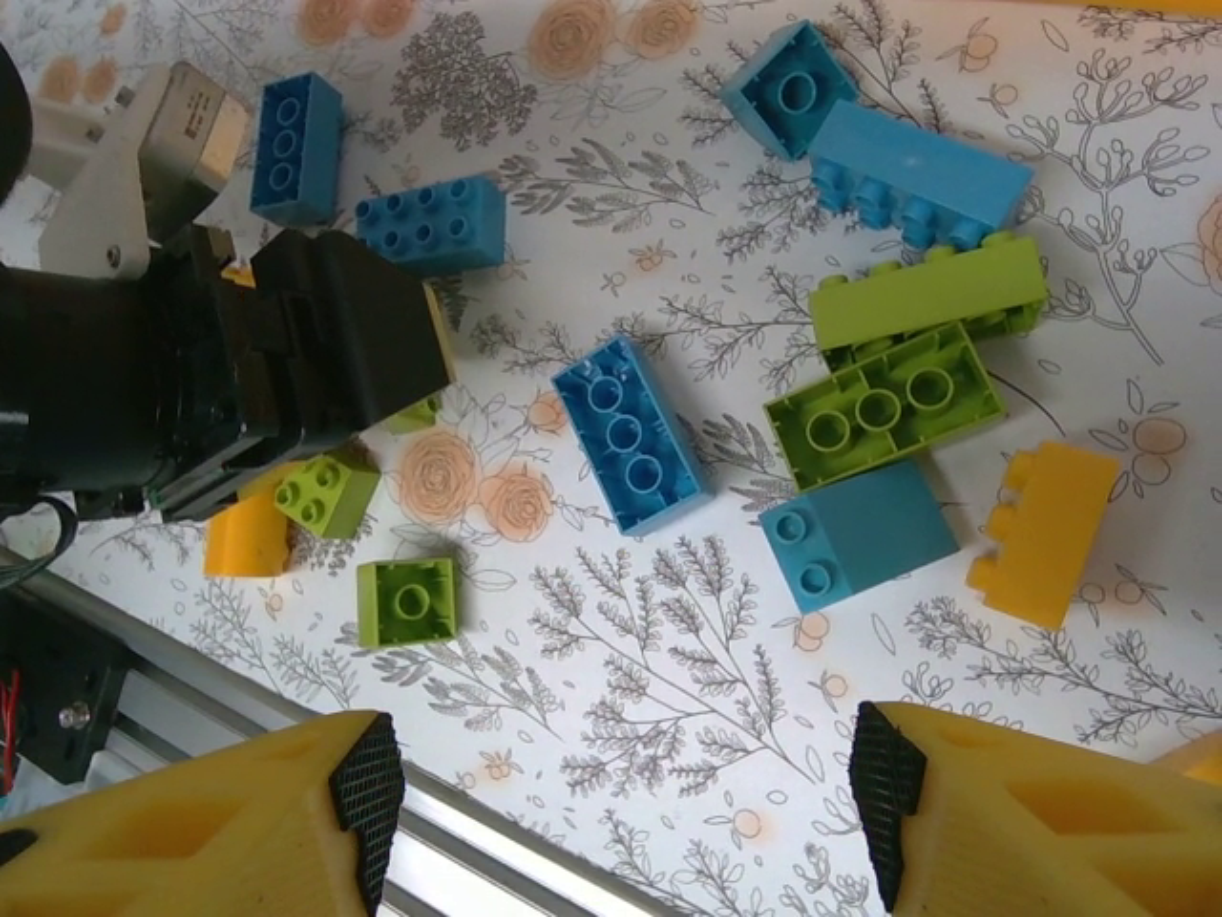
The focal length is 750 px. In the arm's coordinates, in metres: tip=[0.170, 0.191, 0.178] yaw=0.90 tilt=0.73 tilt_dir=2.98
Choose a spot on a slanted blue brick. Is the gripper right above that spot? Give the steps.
Slanted blue brick: pixel (631, 434)
Going straight down, the gripper lands at: (822, 649)
Offset right in the picture ≈ -0.059 m
Offset up in the picture ≈ 0.074 m
Picture right, in the arm's axes = (cos(yaw), sin(yaw)) = (cos(0.90), sin(0.90)) = (0.622, 0.783)
Picture up, in the arm's axes = (-sin(yaw), cos(yaw)) = (-0.783, 0.622)
Move = offset right × picture right + offset up × picture up = -0.059 × (0.622, 0.783) + 0.074 × (-0.783, 0.622) = (-0.095, 0.000) m
Goal = tip + move = (0.170, 0.191) + (-0.095, 0.000) = (0.075, 0.191) m
Distance to move = √((-0.095)² + 0.000²) = 0.095 m
Lined up (within 0.02 m)? 0.095 ≥ 0.02, so no
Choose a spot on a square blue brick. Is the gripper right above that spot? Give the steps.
Square blue brick: pixel (856, 533)
Going straight down, the gripper lands at: (822, 649)
Offset right in the picture ≈ 0.016 m
Offset up in the picture ≈ 0.034 m
Picture right, in the arm's axes = (cos(yaw), sin(yaw)) = (cos(0.90), sin(0.90)) = (0.622, 0.783)
Picture up, in the arm's axes = (-sin(yaw), cos(yaw)) = (-0.783, 0.622)
Move = offset right × picture right + offset up × picture up = 0.016 × (0.622, 0.783) + 0.034 × (-0.783, 0.622) = (-0.017, 0.034) m
Goal = tip + move = (0.170, 0.191) + (-0.017, 0.034) = (0.153, 0.225) m
Distance to move = √((-0.017)² + 0.034²) = 0.038 m
Lined up (within 0.02 m)? 0.038 ≥ 0.02, so no
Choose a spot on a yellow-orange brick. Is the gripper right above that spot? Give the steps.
Yellow-orange brick: pixel (1041, 533)
Going straight down, the gripper lands at: (822, 649)
Offset right in the picture ≈ 0.064 m
Offset up in the picture ≈ 0.033 m
Picture right, in the arm's axes = (cos(yaw), sin(yaw)) = (cos(0.90), sin(0.90)) = (0.622, 0.783)
Picture up, in the arm's axes = (-sin(yaw), cos(yaw)) = (-0.783, 0.622)
Move = offset right × picture right + offset up × picture up = 0.064 × (0.622, 0.783) + 0.033 × (-0.783, 0.622) = (0.014, 0.071) m
Goal = tip + move = (0.170, 0.191) + (0.014, 0.071) = (0.184, 0.262) m
Distance to move = √(0.014² + 0.071²) = 0.072 m
Lined up (within 0.02 m)? 0.072 ≥ 0.02, so no
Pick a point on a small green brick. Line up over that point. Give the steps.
Small green brick: pixel (405, 604)
Going straight down, the gripper lands at: (822, 649)
Offset right in the picture ≈ -0.153 m
Offset up in the picture ≈ 0.017 m
Picture right, in the arm's axes = (cos(yaw), sin(yaw)) = (cos(0.90), sin(0.90)) = (0.622, 0.783)
Picture up, in the arm's axes = (-sin(yaw), cos(yaw)) = (-0.783, 0.622)
Move = offset right × picture right + offset up × picture up = -0.153 × (0.622, 0.783) + 0.017 × (-0.783, 0.622) = (-0.108, -0.109) m
Goal = tip + move = (0.170, 0.191) + (-0.108, -0.109) = (0.062, 0.082) m
Distance to move = √((-0.108)² + (-0.109)²) = 0.153 m
Lined up before the move (within 0.02 m)? 0.153 ≥ 0.02, so no
